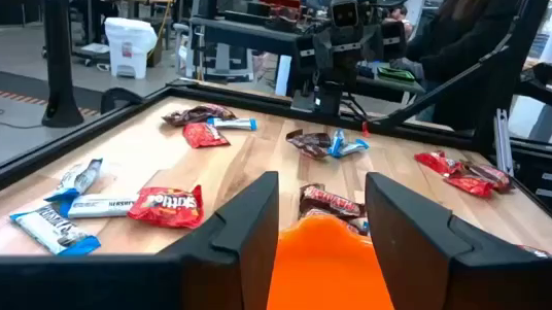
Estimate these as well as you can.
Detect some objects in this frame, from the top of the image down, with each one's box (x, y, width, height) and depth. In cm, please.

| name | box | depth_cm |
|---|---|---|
| white plastic bin | [105, 18, 53, 61] | 361.4 |
| brown candy wrapper | [163, 104, 73, 23] | 64.6 |
| blue white candy wrapper | [207, 117, 50, 14] | 64.7 |
| red candy bag | [183, 123, 47, 25] | 56.2 |
| brown candy wrapper | [286, 129, 46, 31] | 61.8 |
| blue white candy wrapper | [327, 129, 19, 29] | 60.2 |
| blue white candy wrapper | [339, 139, 30, 18] | 63.5 |
| red candy bag | [414, 150, 47, 26] | 62.6 |
| blue white candy wrapper | [45, 159, 58, 52] | 36.1 |
| red candy bag | [444, 174, 49, 24] | 55.5 |
| brown candy wrapper | [300, 184, 66, 36] | 41.8 |
| red candy bag | [128, 185, 75, 44] | 35.9 |
| white Hershey's candy bar | [68, 195, 70, 23] | 34.9 |
| blue white candy wrapper | [10, 205, 91, 50] | 30.4 |

